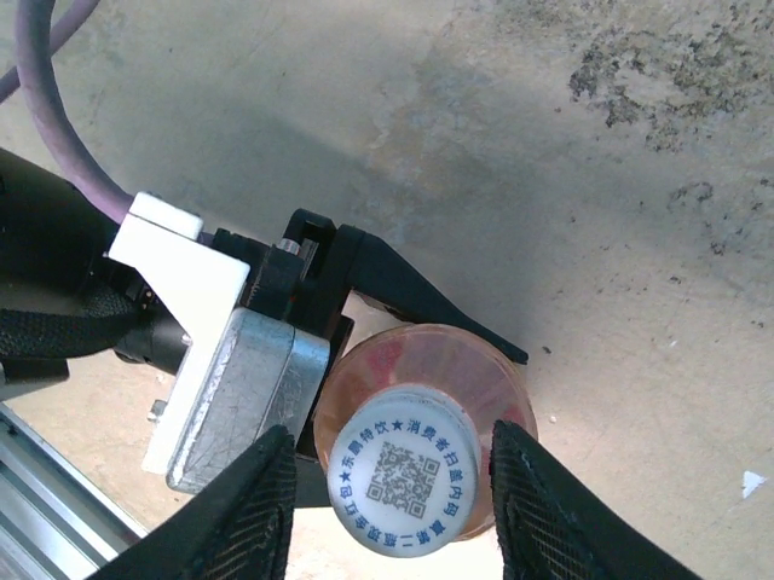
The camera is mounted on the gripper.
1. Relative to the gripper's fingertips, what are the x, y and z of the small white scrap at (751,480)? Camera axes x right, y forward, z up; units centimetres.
18.2, 14.1, -6.5
